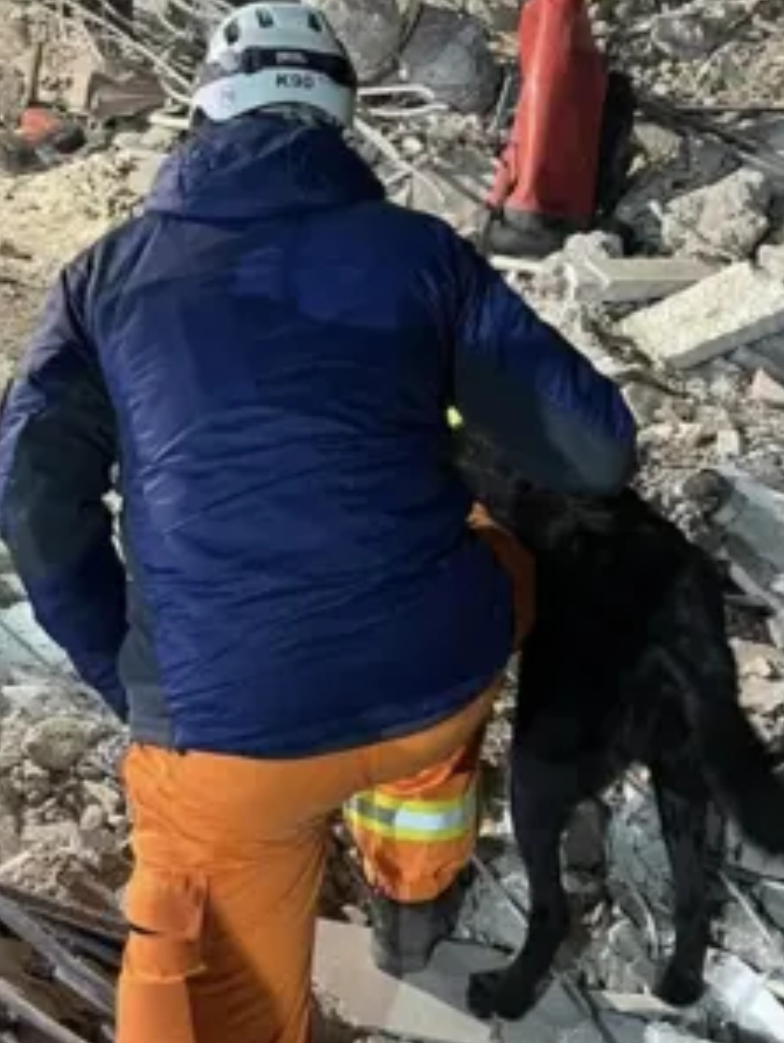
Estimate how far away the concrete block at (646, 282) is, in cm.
487.5
